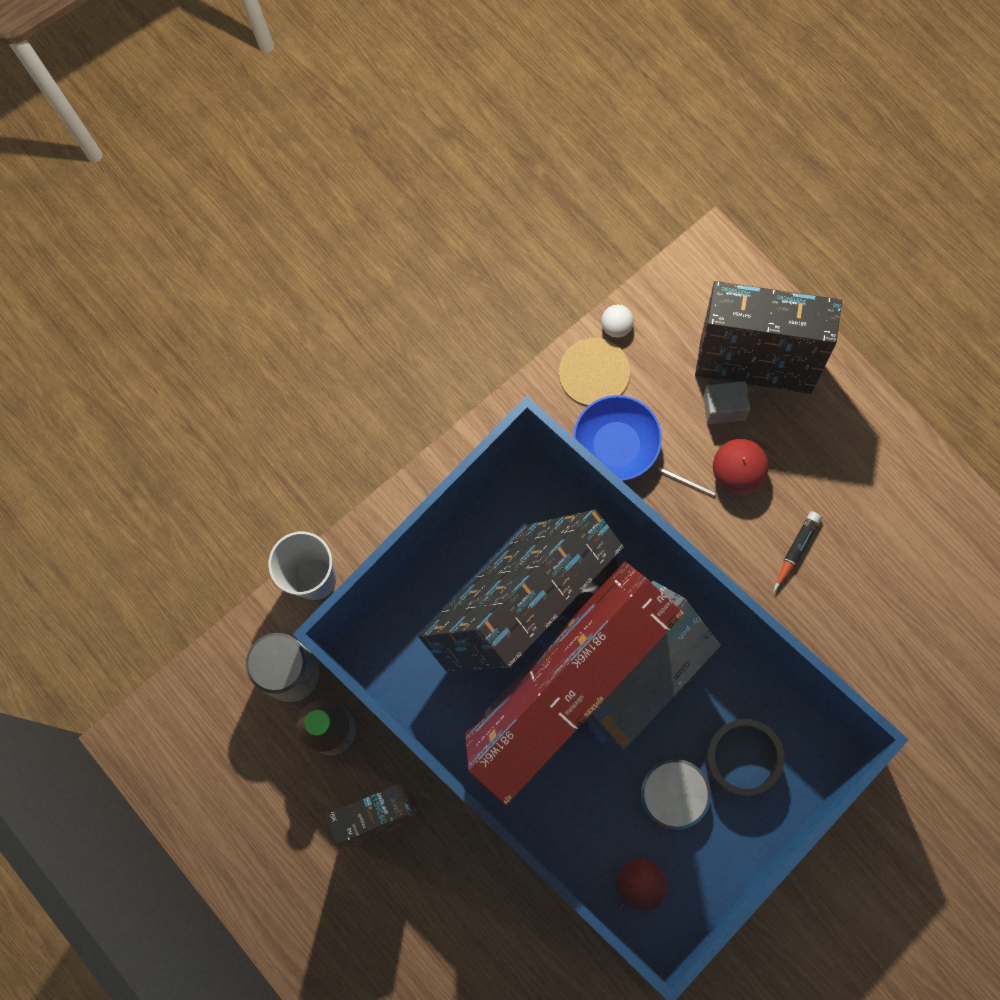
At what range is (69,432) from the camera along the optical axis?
2792 mm

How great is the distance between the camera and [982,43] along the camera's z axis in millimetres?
2877

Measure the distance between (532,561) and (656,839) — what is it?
0.39 meters

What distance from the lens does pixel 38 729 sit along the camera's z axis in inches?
72.83

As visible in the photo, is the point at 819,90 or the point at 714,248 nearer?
the point at 714,248

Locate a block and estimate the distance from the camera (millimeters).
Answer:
(726, 402), 2007 millimeters

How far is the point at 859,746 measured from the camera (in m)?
1.95

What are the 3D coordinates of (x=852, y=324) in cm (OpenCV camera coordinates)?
(62.1, -30.9, 276.8)

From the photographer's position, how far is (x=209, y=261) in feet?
9.36

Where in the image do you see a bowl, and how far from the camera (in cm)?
[620, 434], 205.4 cm

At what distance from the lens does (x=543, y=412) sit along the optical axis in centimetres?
189.4

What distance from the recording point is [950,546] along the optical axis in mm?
2004

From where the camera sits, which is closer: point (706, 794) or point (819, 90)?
point (706, 794)

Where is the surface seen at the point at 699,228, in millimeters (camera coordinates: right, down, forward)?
(269, -366, 2118)

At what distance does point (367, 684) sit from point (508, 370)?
927mm

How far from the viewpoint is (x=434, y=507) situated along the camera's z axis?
1.90 metres

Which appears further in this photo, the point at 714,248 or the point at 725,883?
the point at 714,248

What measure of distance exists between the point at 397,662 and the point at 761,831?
0.50 m

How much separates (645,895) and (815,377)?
0.68 metres
